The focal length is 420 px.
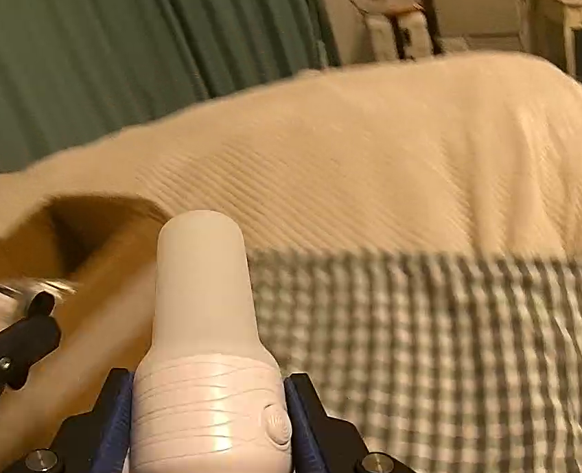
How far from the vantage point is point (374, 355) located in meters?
0.331

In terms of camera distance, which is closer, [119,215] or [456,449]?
[456,449]

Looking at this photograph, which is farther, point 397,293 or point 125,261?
point 397,293

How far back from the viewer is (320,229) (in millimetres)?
452

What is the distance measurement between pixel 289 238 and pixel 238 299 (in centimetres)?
33.4

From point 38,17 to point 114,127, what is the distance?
0.604 metres

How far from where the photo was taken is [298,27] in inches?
83.89

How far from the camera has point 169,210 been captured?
1.750 feet

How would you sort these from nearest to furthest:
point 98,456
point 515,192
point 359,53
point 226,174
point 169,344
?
point 98,456 → point 169,344 → point 515,192 → point 226,174 → point 359,53

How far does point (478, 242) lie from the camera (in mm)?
392

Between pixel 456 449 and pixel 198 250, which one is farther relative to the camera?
pixel 456 449

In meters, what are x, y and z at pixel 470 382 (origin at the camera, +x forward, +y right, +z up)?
(0.292, 0.143, -0.107)

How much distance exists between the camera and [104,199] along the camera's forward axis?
1.197 feet

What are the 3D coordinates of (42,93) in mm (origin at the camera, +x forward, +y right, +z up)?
(1298, -883, 555)

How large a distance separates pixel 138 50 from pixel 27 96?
2.771 ft

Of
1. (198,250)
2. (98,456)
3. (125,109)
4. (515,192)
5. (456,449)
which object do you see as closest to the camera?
(98,456)

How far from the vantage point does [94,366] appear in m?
0.268

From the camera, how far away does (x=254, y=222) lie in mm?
481

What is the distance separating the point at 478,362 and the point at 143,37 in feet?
7.288

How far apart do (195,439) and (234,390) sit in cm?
1.5

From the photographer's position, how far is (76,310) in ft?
0.841

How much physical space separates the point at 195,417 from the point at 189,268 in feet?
0.169

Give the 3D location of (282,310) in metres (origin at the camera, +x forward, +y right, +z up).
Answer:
(0.391, -0.007, -0.069)
